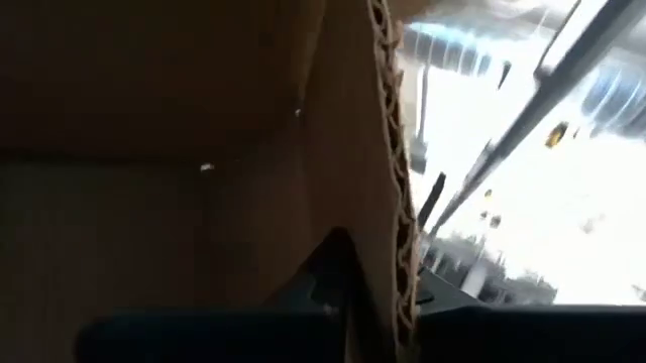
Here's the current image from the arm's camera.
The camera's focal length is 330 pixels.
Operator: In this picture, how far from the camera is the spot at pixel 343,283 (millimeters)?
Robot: 67 millimeters
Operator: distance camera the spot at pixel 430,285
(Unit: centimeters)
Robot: 6.6 centimeters
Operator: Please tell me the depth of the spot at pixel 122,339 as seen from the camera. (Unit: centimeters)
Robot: 3.5 centimeters
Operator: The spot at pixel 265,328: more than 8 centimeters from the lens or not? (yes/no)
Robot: no
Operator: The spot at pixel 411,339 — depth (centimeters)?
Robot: 5.9 centimeters
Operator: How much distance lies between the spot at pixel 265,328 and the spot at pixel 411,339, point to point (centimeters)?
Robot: 3.5 centimeters
